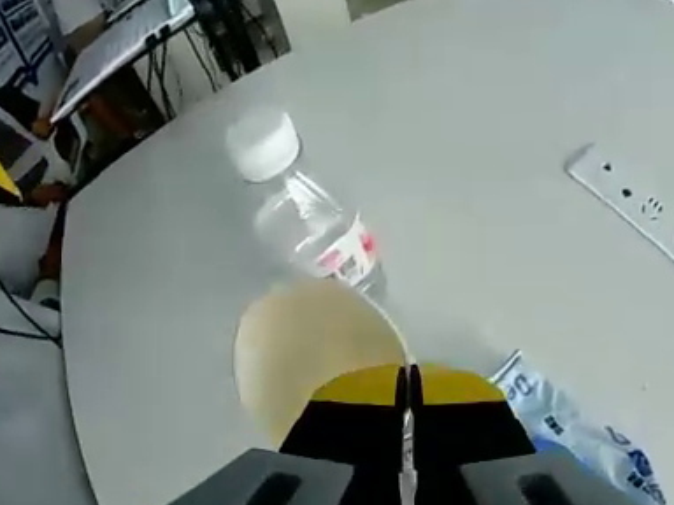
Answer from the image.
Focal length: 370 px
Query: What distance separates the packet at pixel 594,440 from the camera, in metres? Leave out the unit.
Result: 0.178
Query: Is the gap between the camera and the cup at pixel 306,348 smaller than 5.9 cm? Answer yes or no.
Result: no
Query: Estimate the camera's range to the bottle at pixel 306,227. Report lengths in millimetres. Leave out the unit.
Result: 178
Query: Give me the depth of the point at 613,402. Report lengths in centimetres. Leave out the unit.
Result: 18.7
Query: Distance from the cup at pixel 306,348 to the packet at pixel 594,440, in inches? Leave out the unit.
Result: 7.9
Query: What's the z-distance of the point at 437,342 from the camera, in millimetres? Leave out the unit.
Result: 254
